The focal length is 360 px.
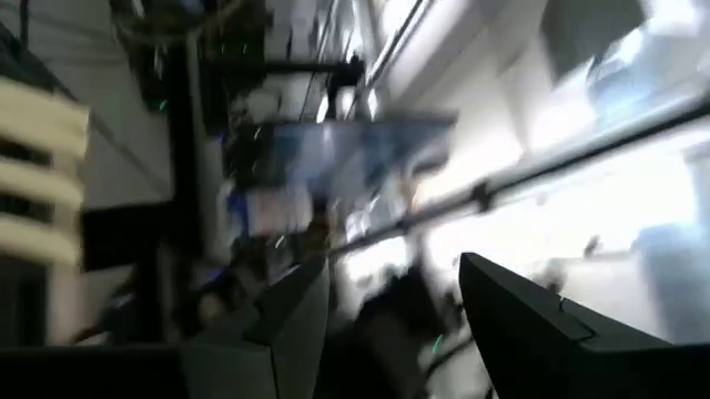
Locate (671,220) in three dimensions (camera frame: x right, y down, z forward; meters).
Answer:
(1.154, 0.062, 1.306)

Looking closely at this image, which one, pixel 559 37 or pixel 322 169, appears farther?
pixel 559 37

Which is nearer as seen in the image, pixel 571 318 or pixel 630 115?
pixel 571 318

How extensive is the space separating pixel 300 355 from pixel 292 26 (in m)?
4.130

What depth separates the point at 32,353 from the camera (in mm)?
36

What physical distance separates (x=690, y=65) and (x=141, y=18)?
3.893 m

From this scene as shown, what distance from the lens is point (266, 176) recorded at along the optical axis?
0.817 meters

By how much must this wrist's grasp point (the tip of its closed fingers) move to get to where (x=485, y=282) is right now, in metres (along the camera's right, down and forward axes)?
(0.021, 0.000, -0.022)

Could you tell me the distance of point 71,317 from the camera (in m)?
0.407

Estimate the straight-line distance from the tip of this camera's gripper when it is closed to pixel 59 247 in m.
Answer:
0.243

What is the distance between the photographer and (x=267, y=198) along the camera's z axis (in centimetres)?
85.7

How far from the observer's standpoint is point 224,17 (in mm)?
3464

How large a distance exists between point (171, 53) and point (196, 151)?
217 millimetres

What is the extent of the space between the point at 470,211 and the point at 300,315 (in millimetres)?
2295

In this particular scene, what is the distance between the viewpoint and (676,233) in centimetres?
130.0

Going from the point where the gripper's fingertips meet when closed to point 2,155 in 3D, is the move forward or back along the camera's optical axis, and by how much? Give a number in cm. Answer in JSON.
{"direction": "forward", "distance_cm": 11.7}

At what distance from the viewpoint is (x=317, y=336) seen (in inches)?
3.48

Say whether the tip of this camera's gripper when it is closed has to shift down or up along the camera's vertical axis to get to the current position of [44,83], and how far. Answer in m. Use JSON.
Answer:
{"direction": "up", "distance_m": 0.140}

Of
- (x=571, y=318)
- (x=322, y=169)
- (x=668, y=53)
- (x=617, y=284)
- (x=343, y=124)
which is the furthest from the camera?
(x=617, y=284)

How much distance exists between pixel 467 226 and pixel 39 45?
268.7 centimetres

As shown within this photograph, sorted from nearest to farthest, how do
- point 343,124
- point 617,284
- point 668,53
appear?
point 343,124, point 668,53, point 617,284

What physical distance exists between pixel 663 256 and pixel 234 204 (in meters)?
1.540

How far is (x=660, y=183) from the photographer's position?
52.16 inches

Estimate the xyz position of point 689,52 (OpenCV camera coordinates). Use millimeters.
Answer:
(1100, -500, 1182)

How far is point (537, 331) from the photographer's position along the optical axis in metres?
0.067

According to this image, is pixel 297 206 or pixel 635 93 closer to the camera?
pixel 297 206

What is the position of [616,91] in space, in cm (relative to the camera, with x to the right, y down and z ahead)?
(101.6, -44.0, 139.8)
